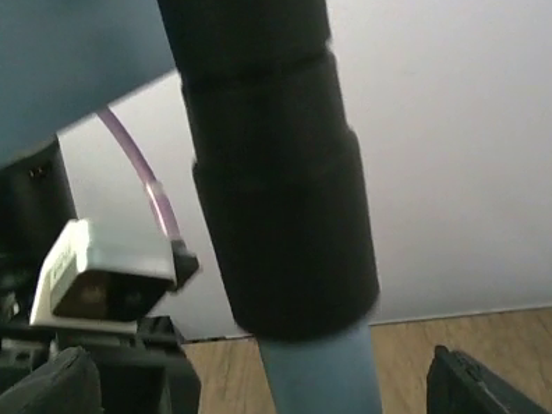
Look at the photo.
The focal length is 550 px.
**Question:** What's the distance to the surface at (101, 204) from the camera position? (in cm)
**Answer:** Around 75.2 centimetres.

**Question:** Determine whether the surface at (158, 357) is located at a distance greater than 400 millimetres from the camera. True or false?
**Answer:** False.

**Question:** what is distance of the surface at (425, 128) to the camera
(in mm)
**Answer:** Around 659 millimetres.

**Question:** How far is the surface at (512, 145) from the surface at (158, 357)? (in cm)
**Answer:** Around 54.7 centimetres.

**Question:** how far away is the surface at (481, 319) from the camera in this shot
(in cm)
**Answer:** Around 67.6 centimetres.

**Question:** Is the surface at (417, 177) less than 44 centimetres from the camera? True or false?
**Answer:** False.

